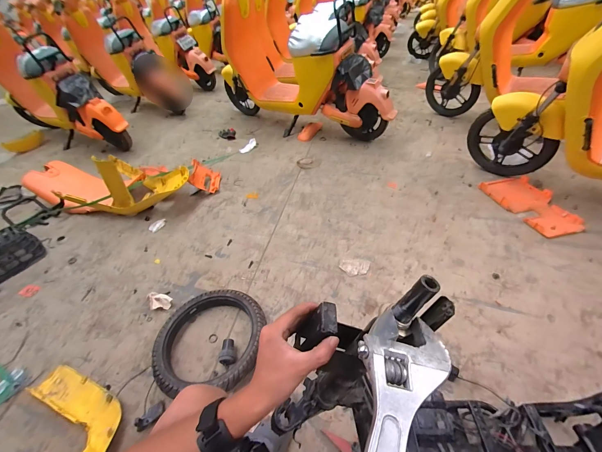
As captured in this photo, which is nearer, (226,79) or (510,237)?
(510,237)

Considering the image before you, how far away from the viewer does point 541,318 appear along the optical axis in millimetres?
906

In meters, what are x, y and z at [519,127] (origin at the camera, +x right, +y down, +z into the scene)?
(0.999, -0.450, 1.275)

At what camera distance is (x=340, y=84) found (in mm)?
1672

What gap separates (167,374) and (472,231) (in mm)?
1284

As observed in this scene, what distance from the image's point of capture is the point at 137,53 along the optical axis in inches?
87.87

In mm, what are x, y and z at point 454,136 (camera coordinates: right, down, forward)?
(1024, -593, 1858)

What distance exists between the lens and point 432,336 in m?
0.323

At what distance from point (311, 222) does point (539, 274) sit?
36.19 inches

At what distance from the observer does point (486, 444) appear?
0.642m

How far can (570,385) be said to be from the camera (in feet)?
2.520

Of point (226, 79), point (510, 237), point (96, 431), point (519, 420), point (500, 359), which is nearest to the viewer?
point (519, 420)

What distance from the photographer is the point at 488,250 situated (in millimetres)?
1137

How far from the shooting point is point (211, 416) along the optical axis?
331 millimetres

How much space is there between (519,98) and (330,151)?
3.262ft

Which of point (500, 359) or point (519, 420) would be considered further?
point (500, 359)

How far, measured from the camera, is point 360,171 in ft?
5.446

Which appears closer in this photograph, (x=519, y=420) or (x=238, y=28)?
(x=519, y=420)

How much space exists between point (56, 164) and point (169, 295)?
110.3 cm

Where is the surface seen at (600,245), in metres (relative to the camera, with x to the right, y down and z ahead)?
(1.195, 0.076, 1.111)

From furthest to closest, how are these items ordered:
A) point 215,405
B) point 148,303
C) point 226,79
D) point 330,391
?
point 226,79, point 148,303, point 330,391, point 215,405

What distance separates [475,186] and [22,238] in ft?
6.894

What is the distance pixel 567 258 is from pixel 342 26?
4.885 ft
